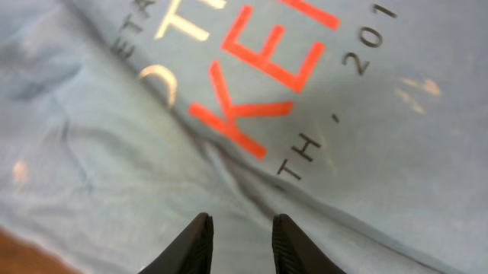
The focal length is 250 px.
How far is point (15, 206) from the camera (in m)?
0.182
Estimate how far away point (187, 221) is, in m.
0.159
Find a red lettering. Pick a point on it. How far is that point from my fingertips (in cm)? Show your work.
Where the fingertips would meet: at (241, 226), depth ≈ 9.5 cm
Red lettering: at (258, 60), depth ≈ 15.2 cm
Ahead = object depth − fingertip depth = 15.2 − 9.5 = 5.7 cm
Right of the fingertips ≈ 1.0 cm
Down from the fingertips ≈ -8.1 cm
Total distance = √(ahead² + right² + down²) = √(5.7² + 1.0² + (-8.1)²) = 10.0 cm
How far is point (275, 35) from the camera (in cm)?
15.0
